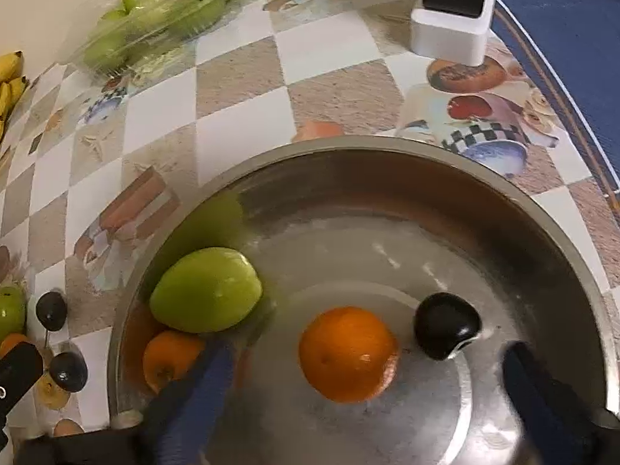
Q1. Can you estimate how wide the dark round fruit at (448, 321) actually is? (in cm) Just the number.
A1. 2.7

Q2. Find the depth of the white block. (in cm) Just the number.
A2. 19.0

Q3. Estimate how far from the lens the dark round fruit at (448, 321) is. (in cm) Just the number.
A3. 14.2

